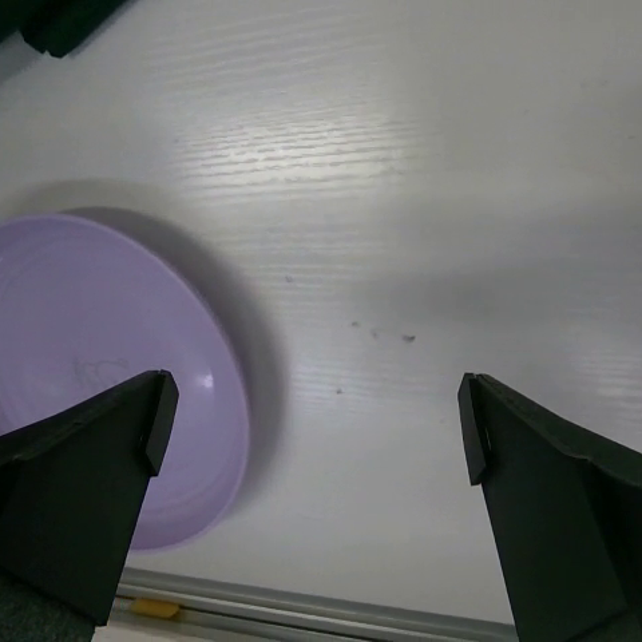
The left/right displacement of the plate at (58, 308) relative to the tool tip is 6.0 inches to the left.
